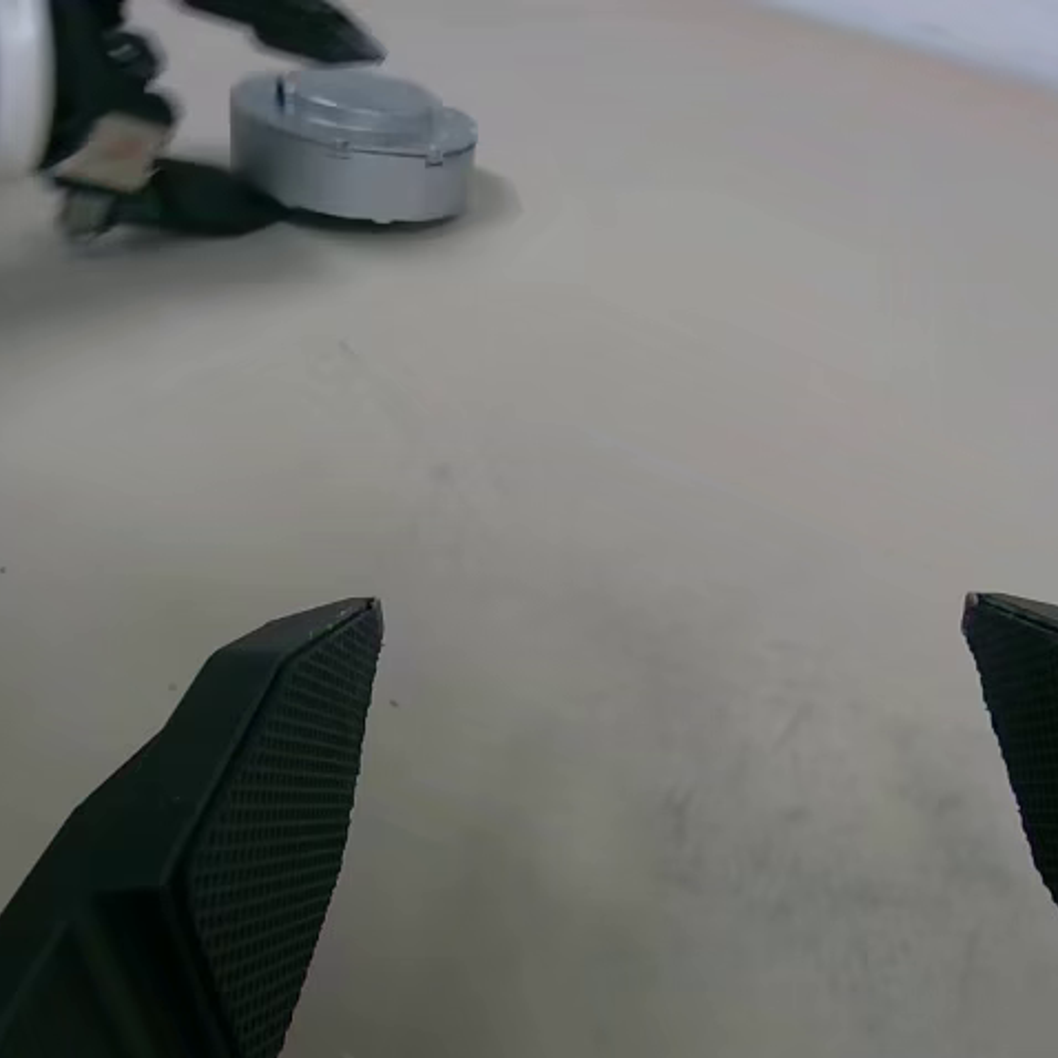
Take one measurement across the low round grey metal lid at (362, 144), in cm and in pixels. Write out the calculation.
Actual size ≈ 8.5 cm
Edge pixels: (231, 128), (472, 158)
Apparent size = √((472 − 231)² + (158 − 128)²) = 243 px
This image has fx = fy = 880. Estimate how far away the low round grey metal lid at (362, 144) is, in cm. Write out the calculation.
Distance from the camera = focal length × actual size ÷ apparent size = 880 × 8.5 ÷ 243 = 30.8 cm
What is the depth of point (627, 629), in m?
0.187
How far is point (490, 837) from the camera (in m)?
0.148
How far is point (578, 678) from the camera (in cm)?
17.7
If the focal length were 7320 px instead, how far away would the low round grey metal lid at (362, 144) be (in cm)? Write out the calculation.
Distance from the camera = focal length × actual size ÷ apparent size = 7320 × 8.5 ÷ 243 = 256.0 cm
